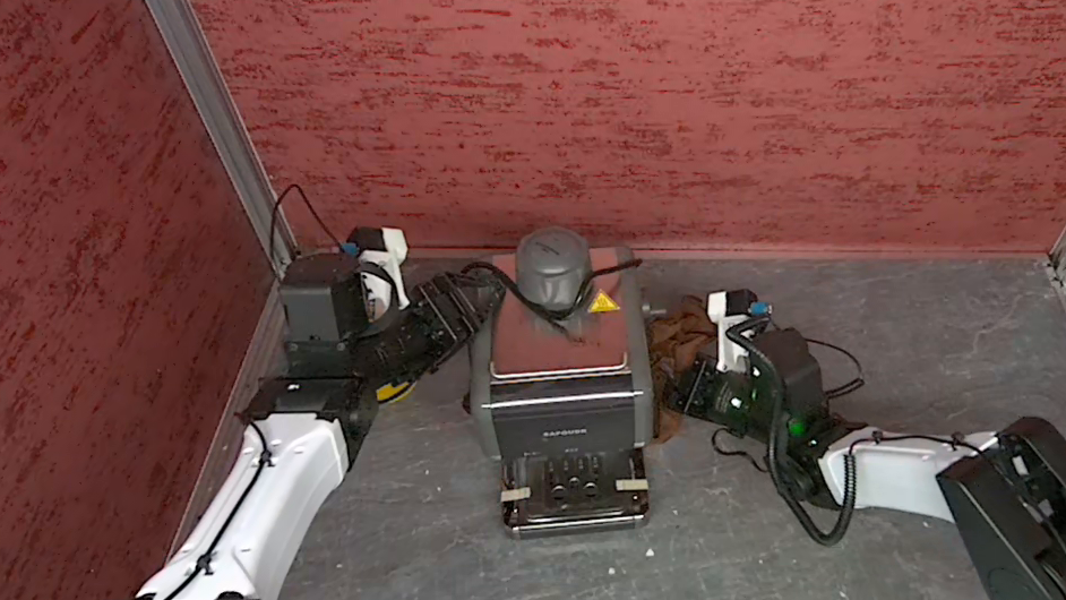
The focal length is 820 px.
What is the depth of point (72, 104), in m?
0.808
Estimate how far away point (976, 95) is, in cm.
105.4
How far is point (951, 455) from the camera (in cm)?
59.1
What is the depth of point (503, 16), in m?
0.962
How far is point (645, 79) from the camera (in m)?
1.030
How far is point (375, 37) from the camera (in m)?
0.994
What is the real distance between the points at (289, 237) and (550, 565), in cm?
67.9
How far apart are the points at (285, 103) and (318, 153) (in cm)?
7.8
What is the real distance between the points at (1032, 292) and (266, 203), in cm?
111.8
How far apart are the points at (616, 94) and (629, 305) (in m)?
0.356
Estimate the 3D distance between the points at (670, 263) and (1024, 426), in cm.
70.8
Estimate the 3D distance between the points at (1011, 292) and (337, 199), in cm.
99.5
